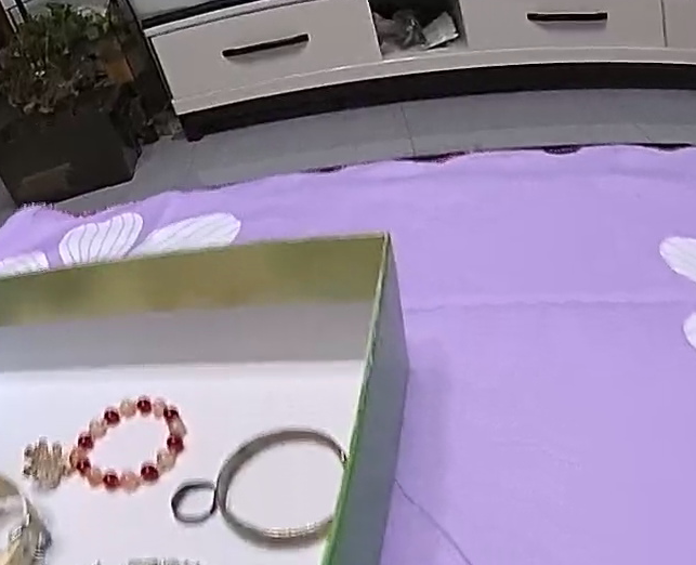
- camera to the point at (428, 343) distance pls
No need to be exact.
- About 340 millimetres.
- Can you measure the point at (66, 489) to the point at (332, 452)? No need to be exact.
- About 130 millimetres.
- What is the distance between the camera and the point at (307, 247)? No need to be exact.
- About 297 millimetres.
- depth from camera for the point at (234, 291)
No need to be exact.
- About 317 millimetres.
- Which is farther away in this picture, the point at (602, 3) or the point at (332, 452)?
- The point at (602, 3).
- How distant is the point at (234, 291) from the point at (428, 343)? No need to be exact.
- About 101 millimetres.
